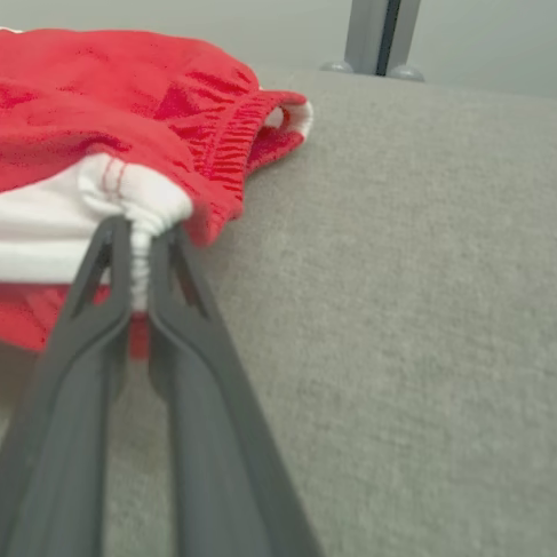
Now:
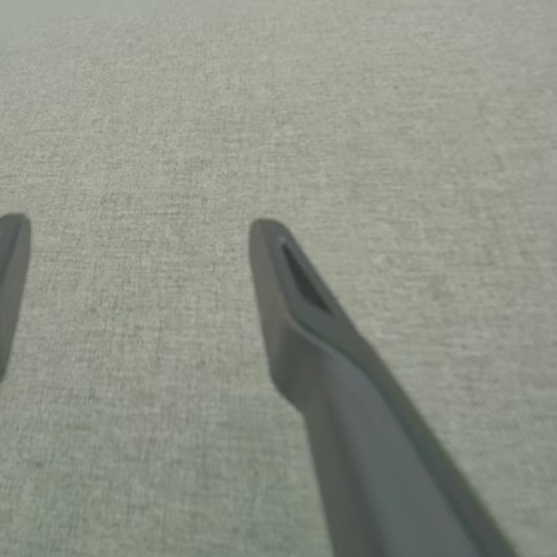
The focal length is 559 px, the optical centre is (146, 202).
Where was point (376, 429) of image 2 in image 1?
on the gripper
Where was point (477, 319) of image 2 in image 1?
out of view
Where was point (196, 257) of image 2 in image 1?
[440, 538]
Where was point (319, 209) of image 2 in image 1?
out of view
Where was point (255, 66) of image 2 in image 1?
[497, 232]
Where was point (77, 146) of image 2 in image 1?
[262, 287]
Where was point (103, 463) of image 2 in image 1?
out of view
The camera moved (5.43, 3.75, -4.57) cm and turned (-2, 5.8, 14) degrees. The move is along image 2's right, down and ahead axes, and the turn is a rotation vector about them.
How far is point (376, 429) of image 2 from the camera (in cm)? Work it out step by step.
In image 1: it moves with the camera, so can't triangulate
Depth ≈ 6.8 cm
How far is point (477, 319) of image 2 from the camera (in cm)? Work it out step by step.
In image 1: out of view, so can't triangulate
Depth ≈ 14.7 cm
